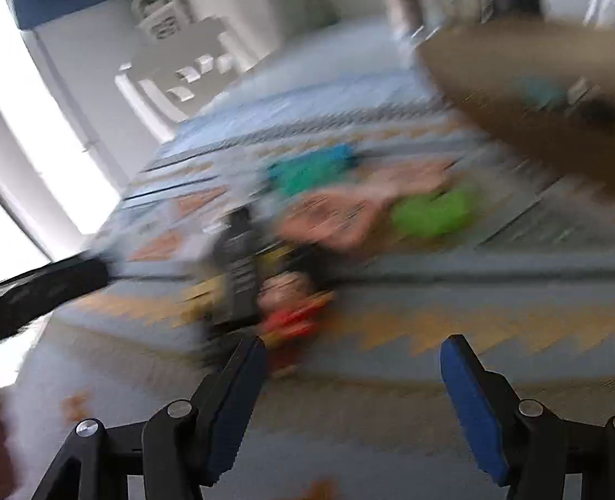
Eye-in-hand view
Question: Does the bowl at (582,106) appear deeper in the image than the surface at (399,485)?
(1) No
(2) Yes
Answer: (2)

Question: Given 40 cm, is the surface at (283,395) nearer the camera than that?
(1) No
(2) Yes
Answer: (2)

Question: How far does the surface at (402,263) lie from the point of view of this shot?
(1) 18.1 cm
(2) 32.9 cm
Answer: (1)

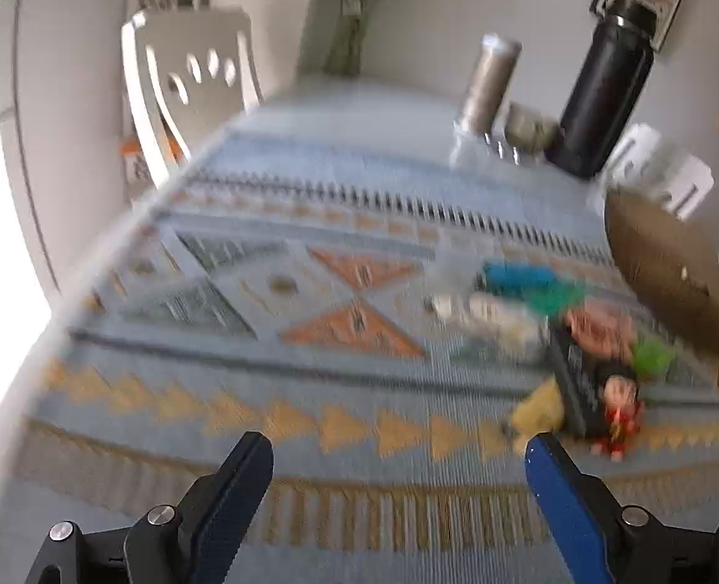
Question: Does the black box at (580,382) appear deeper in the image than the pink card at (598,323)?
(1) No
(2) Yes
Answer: (1)

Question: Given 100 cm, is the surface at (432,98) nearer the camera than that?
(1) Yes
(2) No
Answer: (1)

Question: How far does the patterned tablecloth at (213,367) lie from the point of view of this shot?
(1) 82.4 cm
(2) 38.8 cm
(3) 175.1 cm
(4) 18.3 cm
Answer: (4)

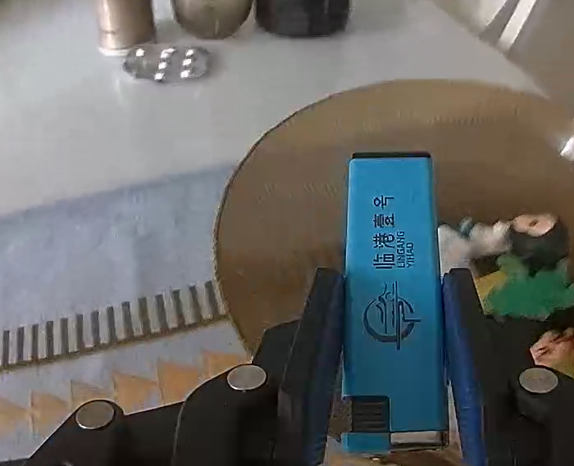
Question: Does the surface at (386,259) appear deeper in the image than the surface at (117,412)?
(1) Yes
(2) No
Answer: (1)

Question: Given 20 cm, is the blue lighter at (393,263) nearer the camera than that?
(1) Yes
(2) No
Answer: (1)

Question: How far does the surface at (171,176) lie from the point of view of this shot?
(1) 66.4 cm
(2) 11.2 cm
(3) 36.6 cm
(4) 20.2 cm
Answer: (3)

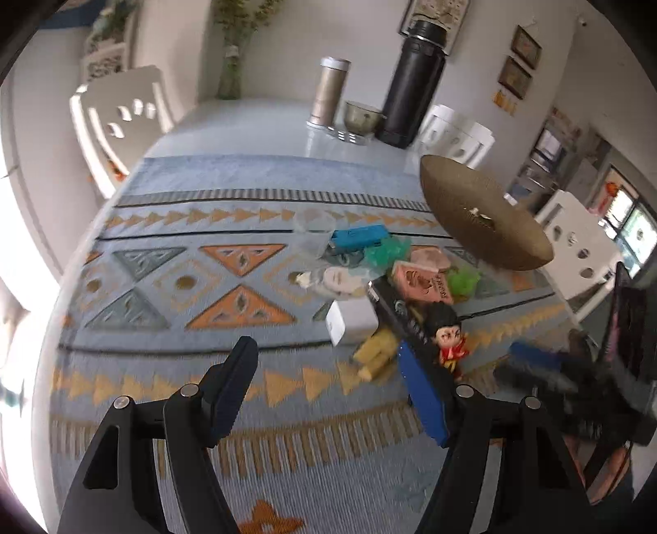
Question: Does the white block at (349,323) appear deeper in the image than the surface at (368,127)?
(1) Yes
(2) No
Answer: (2)

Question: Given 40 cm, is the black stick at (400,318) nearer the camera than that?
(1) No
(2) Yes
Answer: (2)

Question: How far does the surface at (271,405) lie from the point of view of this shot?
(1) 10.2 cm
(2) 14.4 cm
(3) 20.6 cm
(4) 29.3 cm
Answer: (2)

